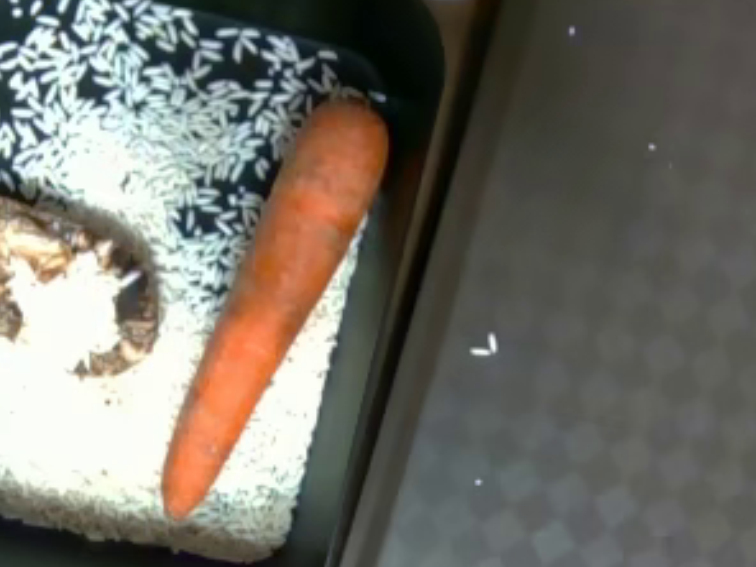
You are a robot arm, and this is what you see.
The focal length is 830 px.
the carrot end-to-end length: 13.1 centimeters
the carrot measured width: 2.3 centimeters
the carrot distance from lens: 23.1 centimeters
